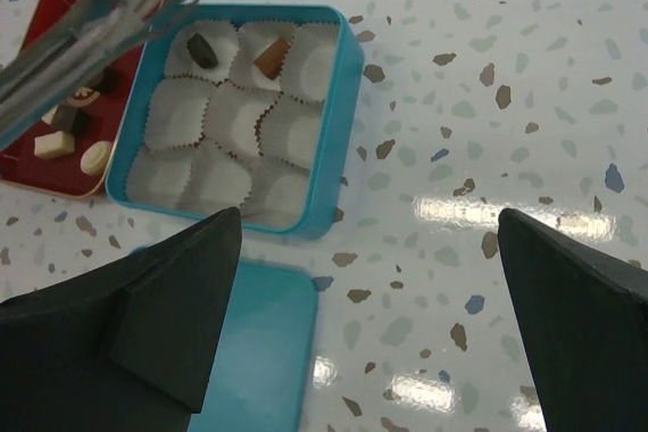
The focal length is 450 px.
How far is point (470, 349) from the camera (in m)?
0.324
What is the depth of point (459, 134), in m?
0.363
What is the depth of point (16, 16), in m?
0.523
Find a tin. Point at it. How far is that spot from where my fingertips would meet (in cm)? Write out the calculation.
Where the fingertips would meet: at (368, 220), depth: about 14.9 cm
Tin: at (342, 130), depth: about 36.4 cm
Ahead = object depth - fingertip depth = 36.4 - 14.9 = 21.5 cm
Right of the fingertips: about -2.3 cm
Down from the fingertips: about -4.7 cm
Distance = sqrt(ahead^2 + right^2 + down^2) = sqrt(21.5^2 + (-2.3)^2 + (-4.7)^2) = 22.1 cm
